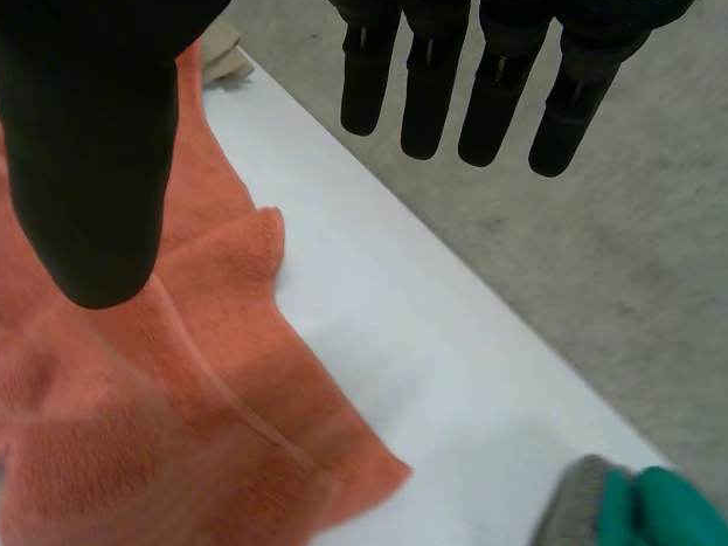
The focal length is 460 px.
Is point column 52, row 463 nearer the camera than point column 517, row 225 is? Yes.
Which is closer to where the photo was taken from, point column 316, row 225 or point column 217, row 57? point column 316, row 225
Point column 569, row 529 nearer to the lens than point column 443, row 415? Yes.
Is it more than 20 cm from the camera to point column 464, row 433? Yes.
Report the point-to-point distance between point column 443, row 415 and point column 316, row 225. (Unit: centimetres) Roughly is fine. Leave out the unit. 24
